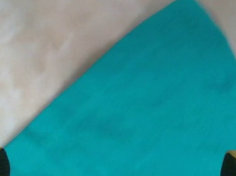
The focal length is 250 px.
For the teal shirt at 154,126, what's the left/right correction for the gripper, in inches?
To line the gripper up with the teal shirt at 154,126, it needs to move 1.0 in to the right.
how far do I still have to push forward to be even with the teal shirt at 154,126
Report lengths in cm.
The forward distance from the fingertips along the approach axis to the teal shirt at 154,126 is 6.3 cm.
